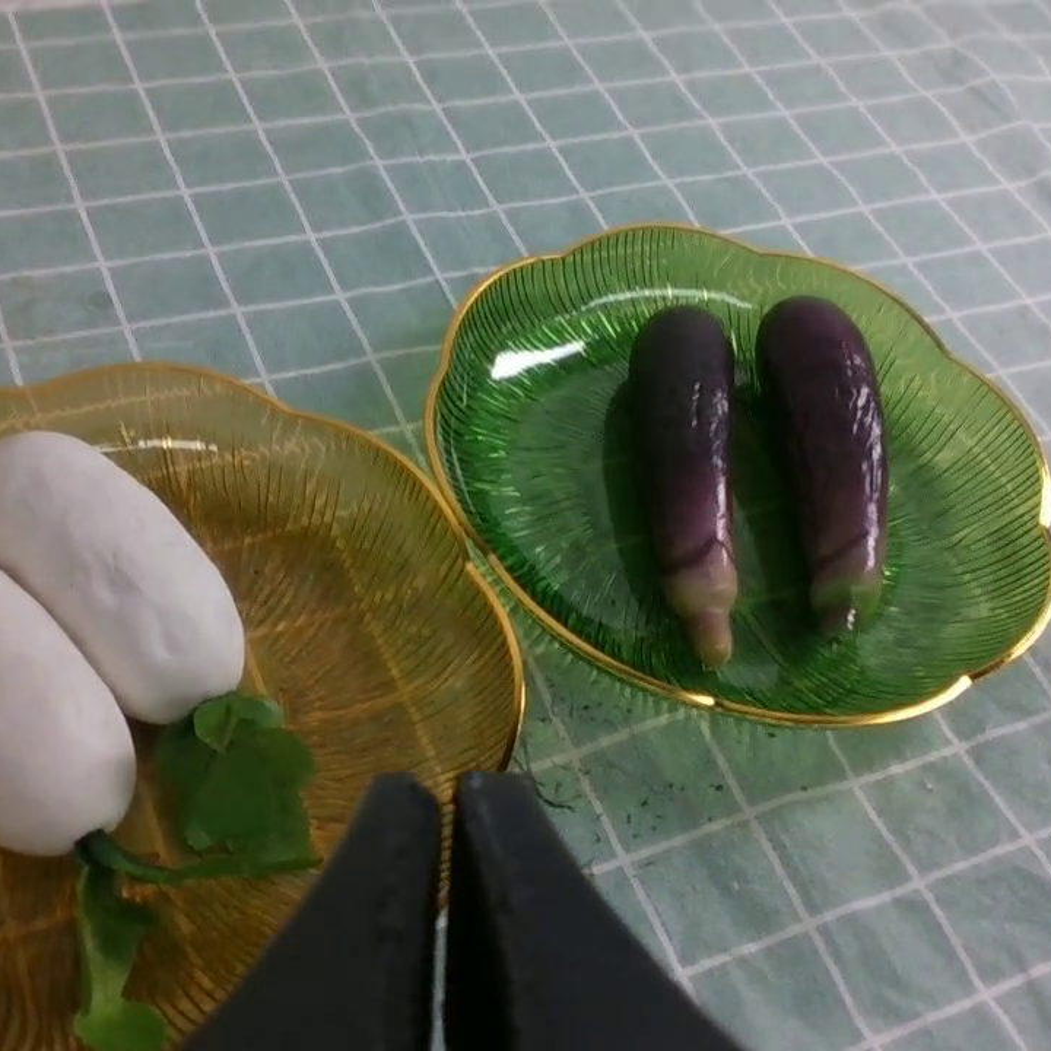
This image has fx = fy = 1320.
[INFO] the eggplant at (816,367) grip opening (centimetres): 3.8
